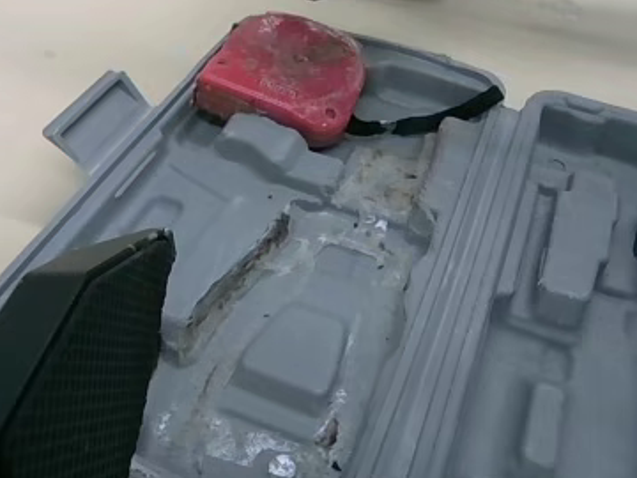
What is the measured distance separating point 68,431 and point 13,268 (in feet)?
0.524

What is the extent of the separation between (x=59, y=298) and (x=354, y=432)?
13.6 cm

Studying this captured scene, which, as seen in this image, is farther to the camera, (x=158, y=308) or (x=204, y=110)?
(x=204, y=110)

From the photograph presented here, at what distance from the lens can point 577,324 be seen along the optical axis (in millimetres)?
217

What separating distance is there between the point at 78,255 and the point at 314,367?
131 mm

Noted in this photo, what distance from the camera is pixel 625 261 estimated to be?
0.234m

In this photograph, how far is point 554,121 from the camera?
0.276m

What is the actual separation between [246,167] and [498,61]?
15.2 cm

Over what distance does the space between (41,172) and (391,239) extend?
5.49 inches

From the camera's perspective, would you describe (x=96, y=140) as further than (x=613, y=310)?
Yes

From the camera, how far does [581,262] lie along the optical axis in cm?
22.6

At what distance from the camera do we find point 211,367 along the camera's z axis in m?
0.211

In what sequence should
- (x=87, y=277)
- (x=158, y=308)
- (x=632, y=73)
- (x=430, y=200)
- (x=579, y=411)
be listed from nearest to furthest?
(x=87, y=277)
(x=158, y=308)
(x=579, y=411)
(x=430, y=200)
(x=632, y=73)

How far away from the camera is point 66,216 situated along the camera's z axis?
23.0cm

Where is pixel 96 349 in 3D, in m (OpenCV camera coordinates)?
(-0.024, 0.012, 0.076)

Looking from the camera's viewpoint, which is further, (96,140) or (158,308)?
(96,140)

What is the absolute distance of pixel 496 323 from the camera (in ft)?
0.705

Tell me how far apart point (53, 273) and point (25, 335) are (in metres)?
0.011

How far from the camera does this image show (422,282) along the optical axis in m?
0.226

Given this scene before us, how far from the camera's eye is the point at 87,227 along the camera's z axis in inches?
9.19

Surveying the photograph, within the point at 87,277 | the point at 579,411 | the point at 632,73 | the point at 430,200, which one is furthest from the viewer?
the point at 632,73

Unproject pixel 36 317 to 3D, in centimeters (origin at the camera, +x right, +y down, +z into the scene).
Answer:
(-2.8, 0.8, 7.1)

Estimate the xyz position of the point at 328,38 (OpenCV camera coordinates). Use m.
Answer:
(0.003, -0.085, 0.289)
